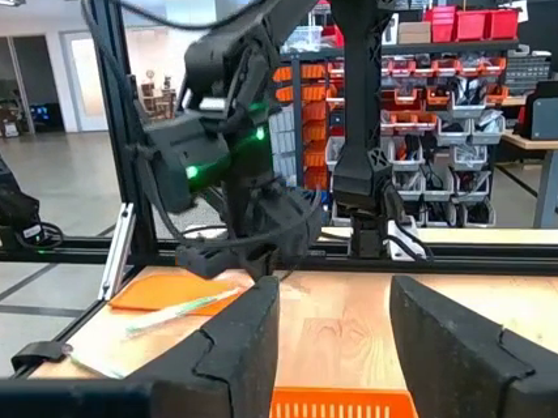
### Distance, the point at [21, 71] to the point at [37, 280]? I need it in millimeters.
approx. 3506 mm

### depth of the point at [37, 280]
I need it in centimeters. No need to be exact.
approx. 255 cm

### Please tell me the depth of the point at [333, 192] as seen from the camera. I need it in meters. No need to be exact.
approx. 0.60 m

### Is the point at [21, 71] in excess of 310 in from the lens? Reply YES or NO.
NO

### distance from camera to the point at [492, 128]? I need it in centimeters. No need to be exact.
approx. 200 cm

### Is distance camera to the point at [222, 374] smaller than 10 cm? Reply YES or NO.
YES

